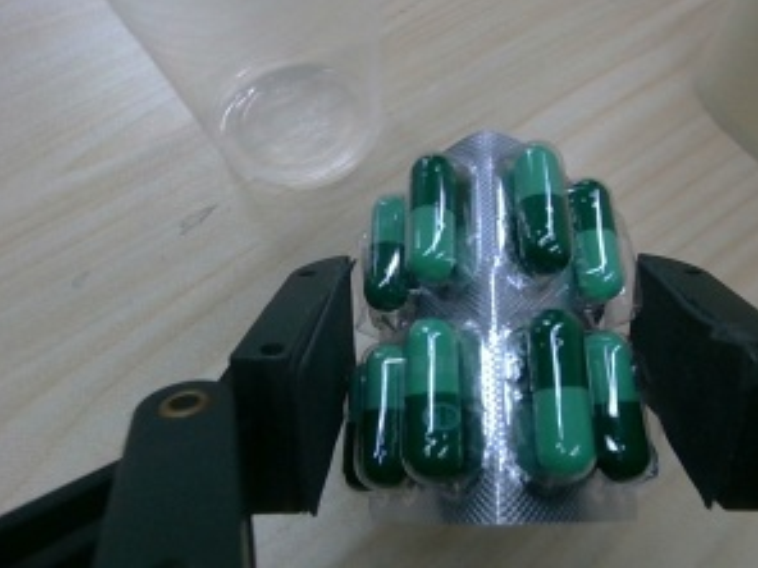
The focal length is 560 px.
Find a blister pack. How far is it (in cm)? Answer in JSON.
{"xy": [498, 436], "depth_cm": 7.8}
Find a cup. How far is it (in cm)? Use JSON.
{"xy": [252, 24], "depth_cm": 10.3}
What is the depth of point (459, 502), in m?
0.076
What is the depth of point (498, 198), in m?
0.094
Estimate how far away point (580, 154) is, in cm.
16.4
